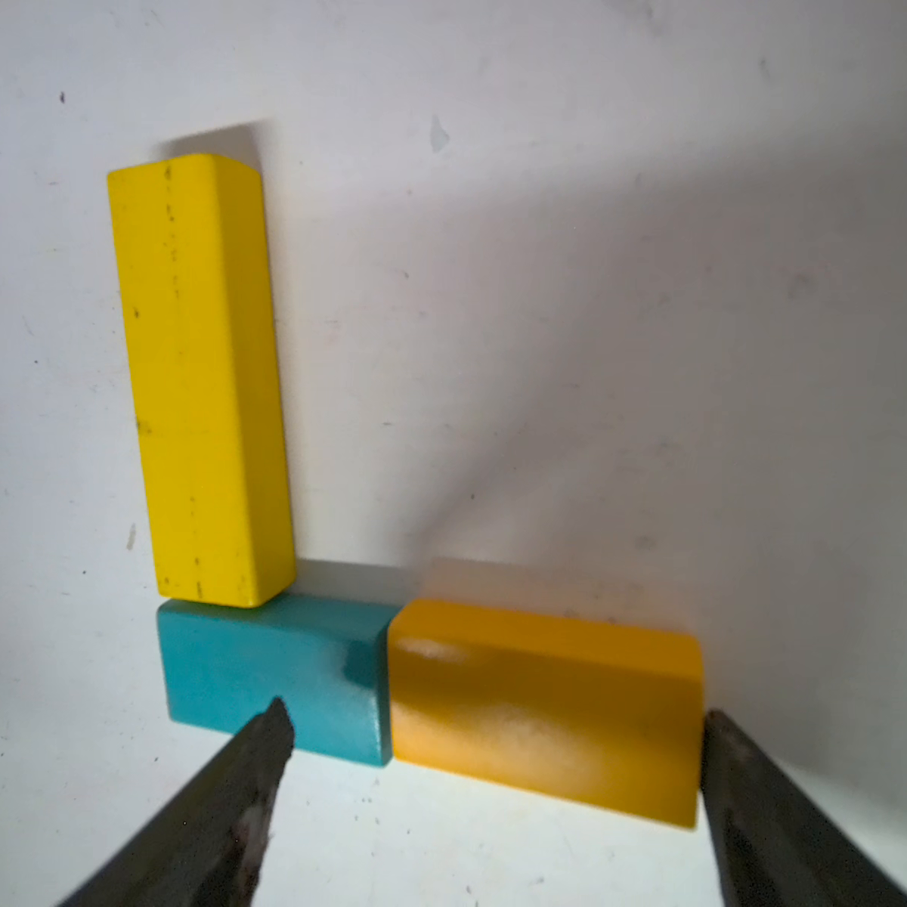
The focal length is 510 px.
* **lateral correction for the teal block at 265,669:** left
* **the orange block at 543,692 offset from gripper (L/R):** right 1.2 cm
